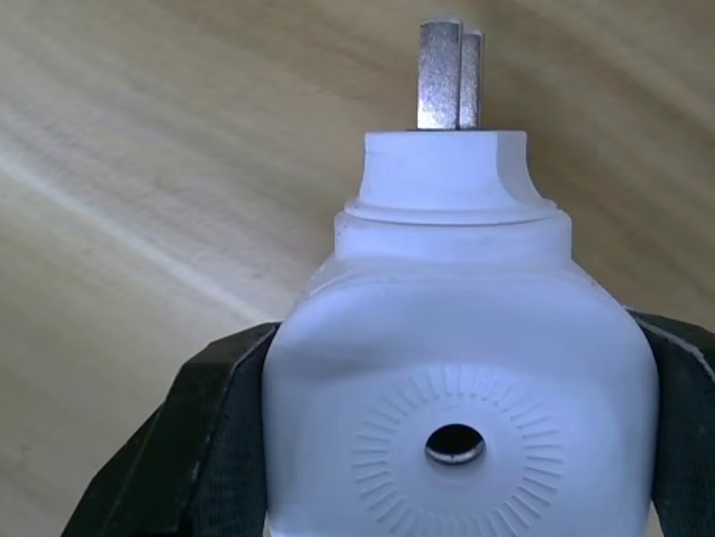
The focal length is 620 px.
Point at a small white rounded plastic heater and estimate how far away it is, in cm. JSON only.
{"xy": [462, 401], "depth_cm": 8.0}
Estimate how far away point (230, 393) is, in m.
0.074
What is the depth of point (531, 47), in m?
0.105
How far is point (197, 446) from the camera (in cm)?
6.5
